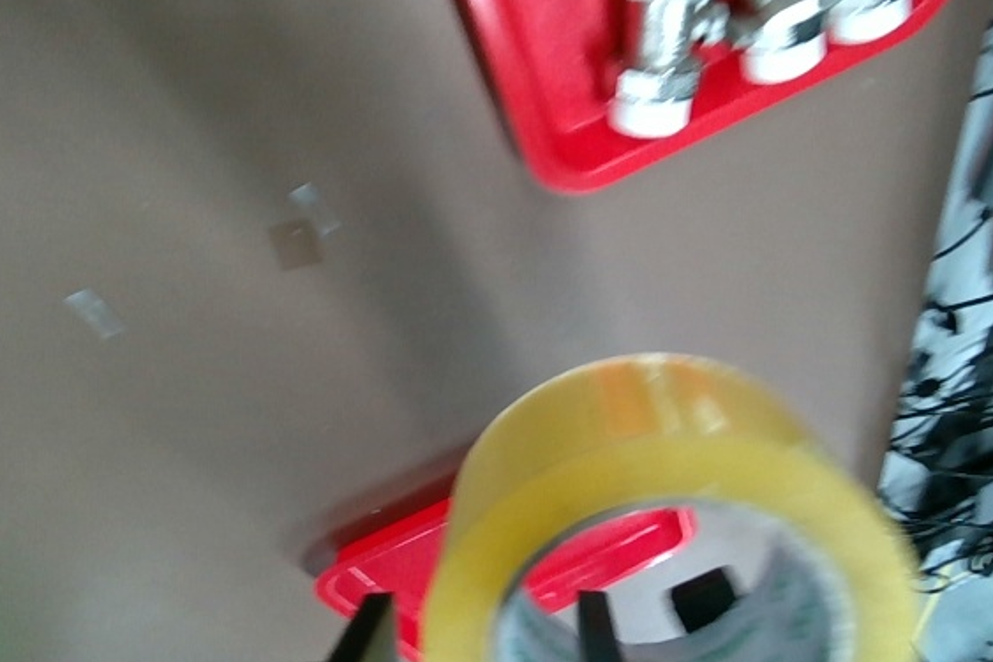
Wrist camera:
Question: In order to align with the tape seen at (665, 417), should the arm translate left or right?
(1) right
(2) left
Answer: 1

